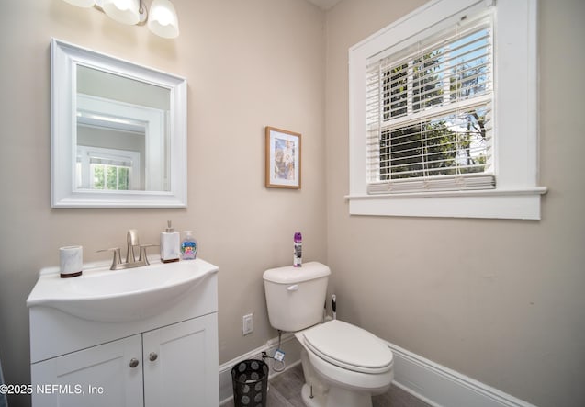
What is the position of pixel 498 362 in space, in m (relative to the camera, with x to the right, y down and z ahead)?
(0.99, 0.76, 1.23)

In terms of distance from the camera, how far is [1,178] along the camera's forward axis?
0.95 metres

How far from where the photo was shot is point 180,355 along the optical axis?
3.33 feet

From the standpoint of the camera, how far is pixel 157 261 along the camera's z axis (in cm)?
125

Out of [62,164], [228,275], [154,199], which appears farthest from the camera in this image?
[228,275]

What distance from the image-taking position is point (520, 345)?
1.17 m

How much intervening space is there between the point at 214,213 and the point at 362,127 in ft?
3.78

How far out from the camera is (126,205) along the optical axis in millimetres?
1178

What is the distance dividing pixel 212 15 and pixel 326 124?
3.40 ft

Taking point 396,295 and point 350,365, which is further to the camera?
point 396,295

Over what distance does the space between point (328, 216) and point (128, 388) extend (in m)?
1.54

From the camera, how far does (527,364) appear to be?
1.15 m

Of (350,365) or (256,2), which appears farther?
(256,2)

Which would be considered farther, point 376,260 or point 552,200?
point 376,260

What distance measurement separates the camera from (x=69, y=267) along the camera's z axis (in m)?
0.99

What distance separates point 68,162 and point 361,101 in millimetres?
1684

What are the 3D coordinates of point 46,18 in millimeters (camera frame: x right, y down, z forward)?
(-996, -747, 1028)

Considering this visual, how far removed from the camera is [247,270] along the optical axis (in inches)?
63.0

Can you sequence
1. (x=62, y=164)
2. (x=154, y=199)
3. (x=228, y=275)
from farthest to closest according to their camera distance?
1. (x=228, y=275)
2. (x=154, y=199)
3. (x=62, y=164)

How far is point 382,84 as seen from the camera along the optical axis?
1.69 m

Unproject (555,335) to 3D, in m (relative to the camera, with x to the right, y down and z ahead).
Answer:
(1.12, 0.56, 1.09)

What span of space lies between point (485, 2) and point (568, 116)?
26.6 inches

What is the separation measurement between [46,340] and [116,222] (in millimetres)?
521
